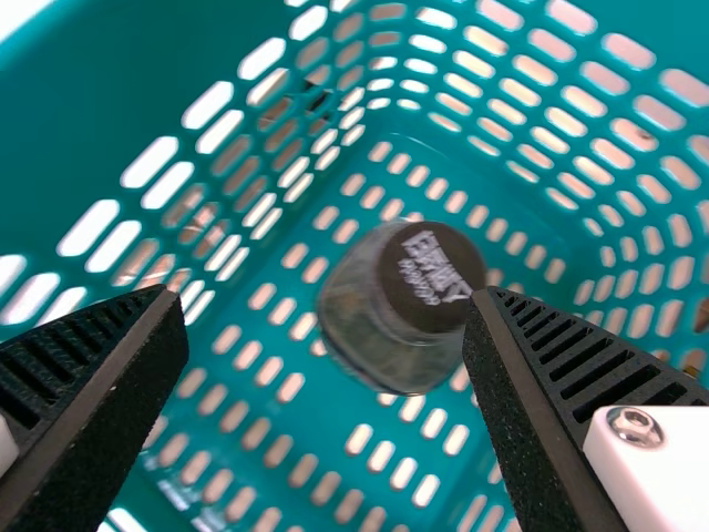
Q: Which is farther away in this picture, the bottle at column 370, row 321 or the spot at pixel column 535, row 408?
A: The bottle at column 370, row 321 is more distant.
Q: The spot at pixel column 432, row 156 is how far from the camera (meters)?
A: About 0.343m.
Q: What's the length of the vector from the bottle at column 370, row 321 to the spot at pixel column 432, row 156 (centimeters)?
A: approx 22.2cm
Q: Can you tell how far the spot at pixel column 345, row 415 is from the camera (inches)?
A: Maybe 11.1in.
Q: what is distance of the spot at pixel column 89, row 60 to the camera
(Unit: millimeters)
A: Somewhere near 125mm.
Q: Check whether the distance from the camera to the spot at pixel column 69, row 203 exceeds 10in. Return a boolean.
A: False
